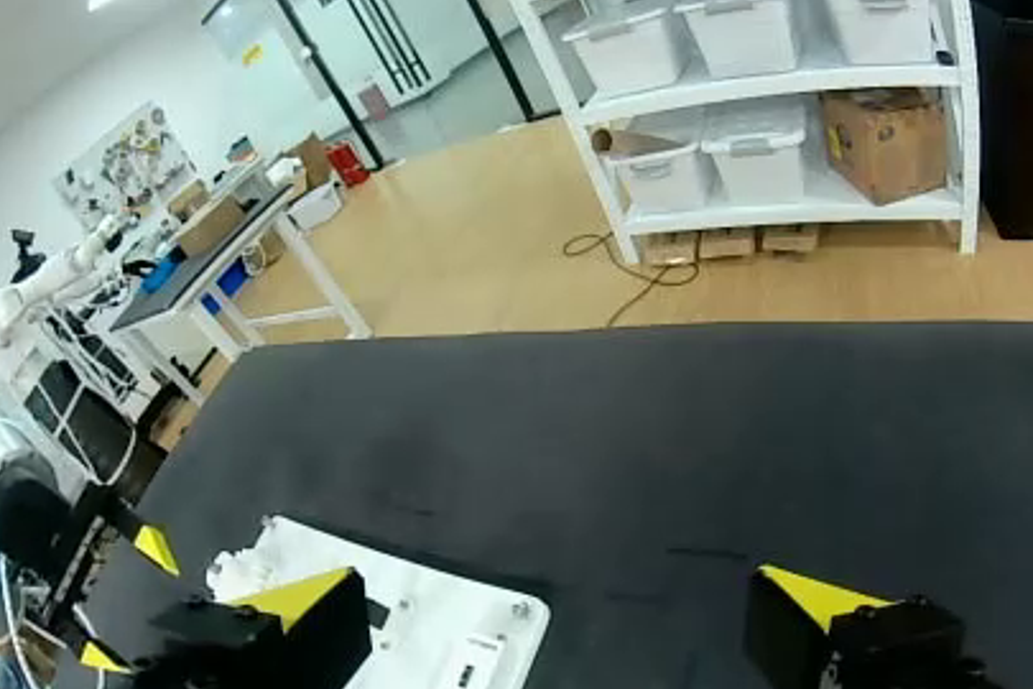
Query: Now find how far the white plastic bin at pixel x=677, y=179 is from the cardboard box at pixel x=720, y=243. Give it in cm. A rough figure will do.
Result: 23 centimetres.
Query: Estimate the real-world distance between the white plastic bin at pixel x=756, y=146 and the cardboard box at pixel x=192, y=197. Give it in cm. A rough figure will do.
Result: 324 centimetres.
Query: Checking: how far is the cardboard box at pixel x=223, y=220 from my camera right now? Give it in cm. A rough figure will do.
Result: 155 centimetres.
